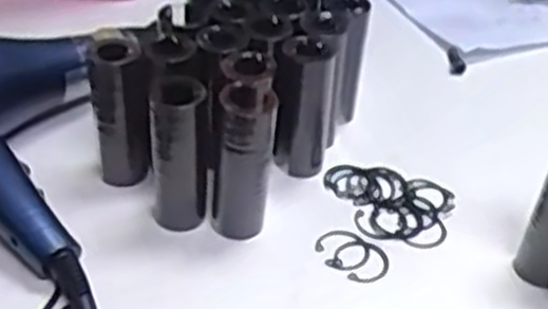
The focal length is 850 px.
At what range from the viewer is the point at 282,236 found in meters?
0.575

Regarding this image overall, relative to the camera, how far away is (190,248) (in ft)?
1.836

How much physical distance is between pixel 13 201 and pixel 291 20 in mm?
226

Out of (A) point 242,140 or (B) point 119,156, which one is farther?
(B) point 119,156

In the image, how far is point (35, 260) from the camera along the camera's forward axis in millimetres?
522

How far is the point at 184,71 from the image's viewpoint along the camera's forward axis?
1.783 feet

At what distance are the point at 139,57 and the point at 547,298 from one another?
306 millimetres

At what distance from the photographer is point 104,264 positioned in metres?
0.547

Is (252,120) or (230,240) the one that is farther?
(230,240)

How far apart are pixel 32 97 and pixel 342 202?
0.796 feet

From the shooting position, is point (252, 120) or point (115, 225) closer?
point (252, 120)

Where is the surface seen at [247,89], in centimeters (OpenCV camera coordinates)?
(-1.7, -4.1, 53.3)

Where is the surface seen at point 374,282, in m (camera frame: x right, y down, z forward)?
(0.064, 0.082, 0.545)

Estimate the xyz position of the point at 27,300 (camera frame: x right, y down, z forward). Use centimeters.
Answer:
(-14.8, 8.7, 51.3)

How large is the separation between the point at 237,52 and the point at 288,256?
0.454ft

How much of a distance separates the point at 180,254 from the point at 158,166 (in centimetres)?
6.0

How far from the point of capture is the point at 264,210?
0.575 m

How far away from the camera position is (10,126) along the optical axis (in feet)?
2.047

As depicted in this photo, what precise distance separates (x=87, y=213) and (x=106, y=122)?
6.3 cm

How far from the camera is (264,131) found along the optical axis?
0.518 meters

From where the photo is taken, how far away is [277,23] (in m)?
0.598
